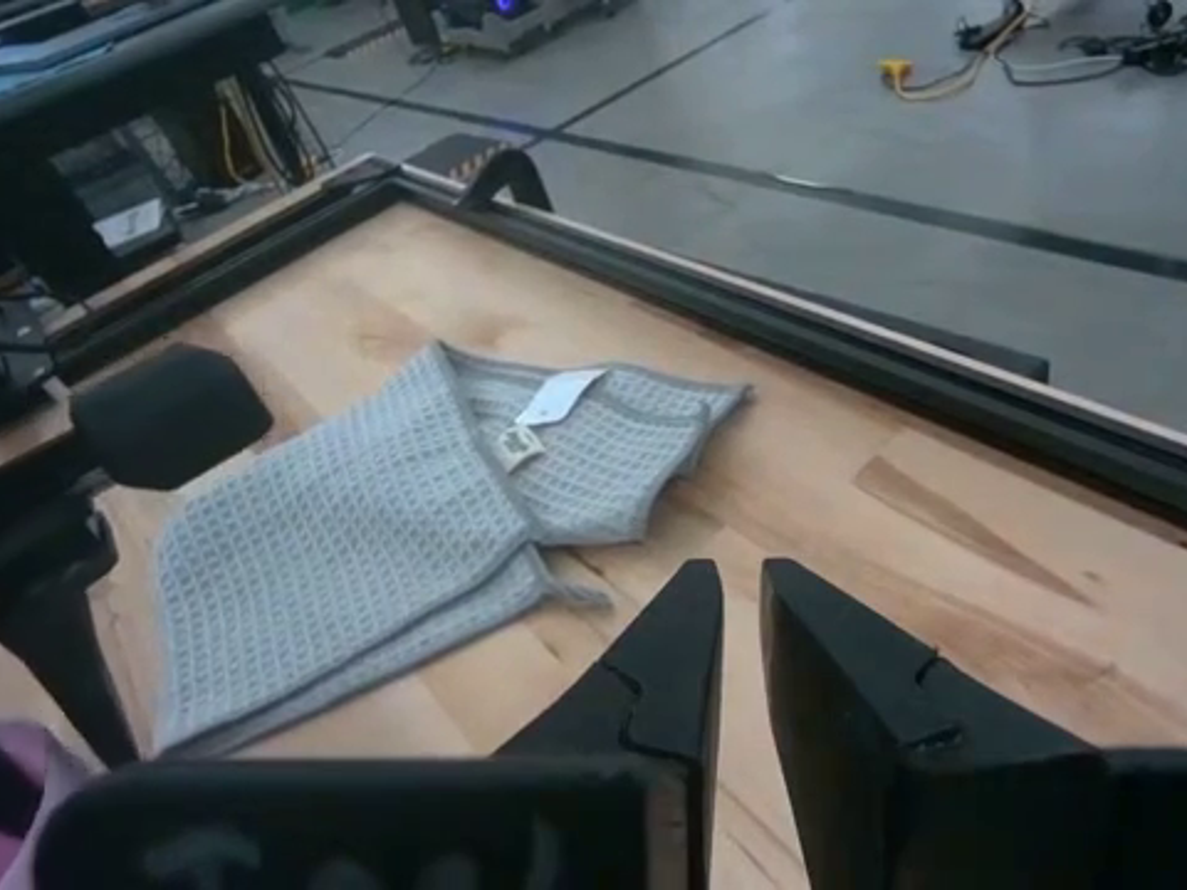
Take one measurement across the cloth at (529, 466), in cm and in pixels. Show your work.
Real size: about 29.0 cm
Endpoints: (160, 615), (732, 385)
Apparent size = sqrt((732 - 160)^2 + (615 - 385)^2) = 617 px
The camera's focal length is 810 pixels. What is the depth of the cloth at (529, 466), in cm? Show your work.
Distance = focal length * real size / apparent size = 810 * 29.0 / 617 = 38.1 cm
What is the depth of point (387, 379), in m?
0.458
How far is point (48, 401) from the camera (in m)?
0.601
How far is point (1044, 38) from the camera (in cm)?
276.5
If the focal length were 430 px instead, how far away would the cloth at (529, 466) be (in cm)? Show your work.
Distance = focal length * real size / apparent size = 430 * 29.0 / 617 = 20.2 cm
